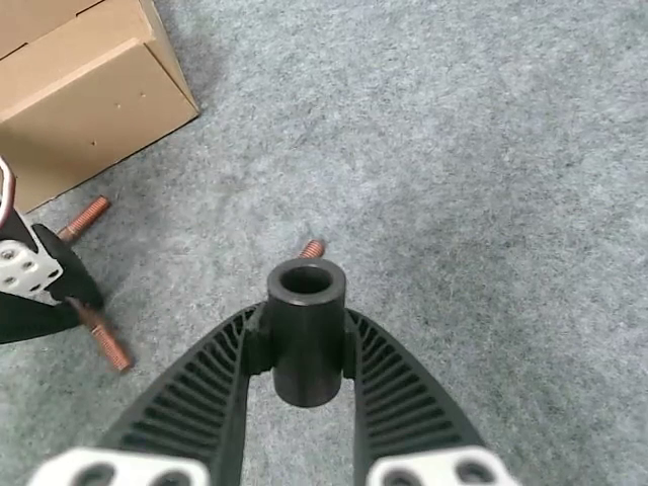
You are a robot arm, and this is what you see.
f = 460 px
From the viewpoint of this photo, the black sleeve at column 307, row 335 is 11.4cm away.
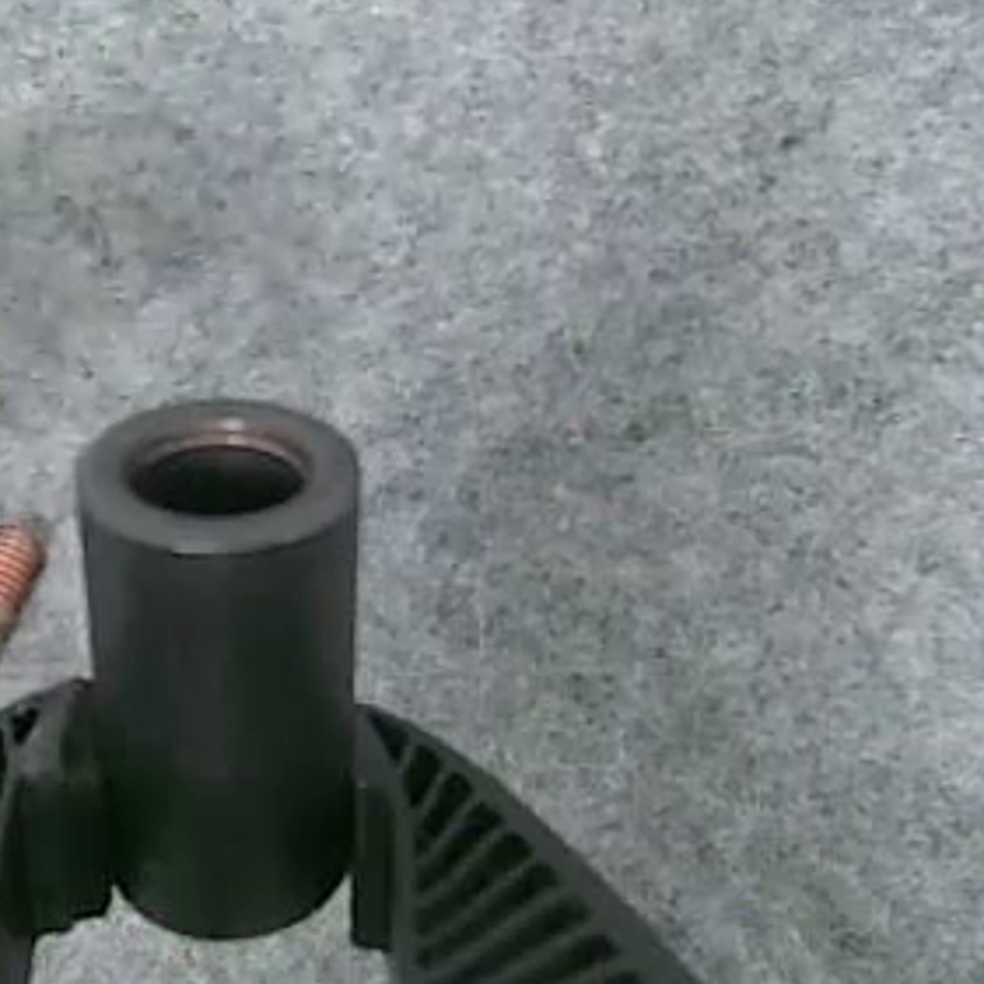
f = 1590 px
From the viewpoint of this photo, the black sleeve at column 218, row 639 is 11.0cm away.
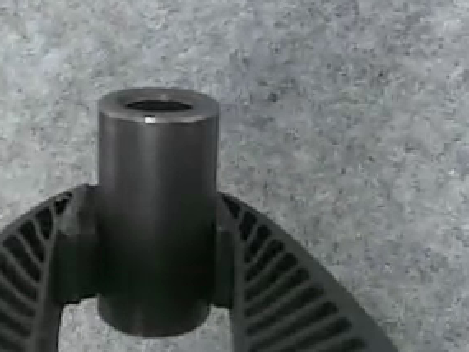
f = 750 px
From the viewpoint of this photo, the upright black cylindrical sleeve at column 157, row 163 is 11.9cm away.
